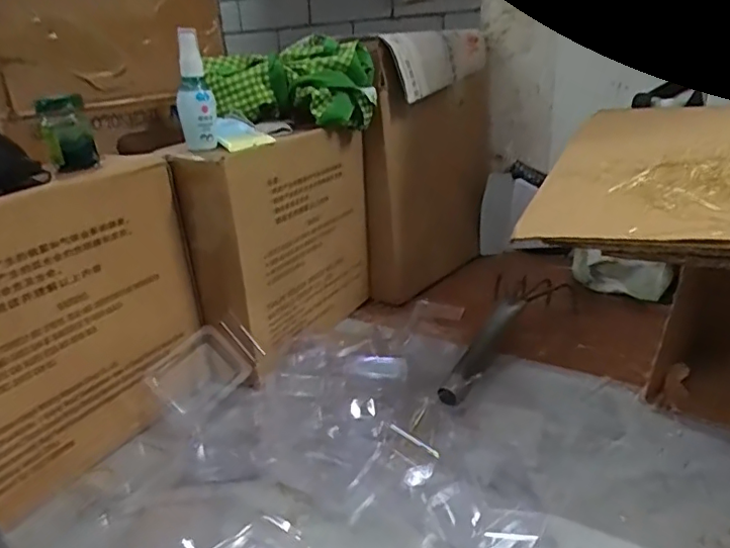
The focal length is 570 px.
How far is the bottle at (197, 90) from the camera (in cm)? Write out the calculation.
Edges: (193, 28), (196, 151)
Physical span: about 12.7 cm
Span in the image = sqrt((196 - 193)^2 + (151 - 28)^2) = 123 px
Depth = focal length * physical span / span in the image = 570 * 12.7 / 123 = 58.9 cm
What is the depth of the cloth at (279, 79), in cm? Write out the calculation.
Edges: (205, 75), (374, 81)
Physical span: about 21.8 cm
Span in the image = sqrt((374 - 205)^2 + (81 - 75)^2) = 169 px
Depth = focal length * physical span / span in the image = 570 * 21.8 / 169 = 73.5 cm
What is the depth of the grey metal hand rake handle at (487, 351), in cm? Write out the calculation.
Edges: (520, 298), (445, 404)
Physical span: about 15.5 cm
Span in the image = sqrt((520 - 445)^2 + (404 - 298)^2) = 130 px
Depth = focal length * physical span / span in the image = 570 * 15.5 / 130 = 68.0 cm
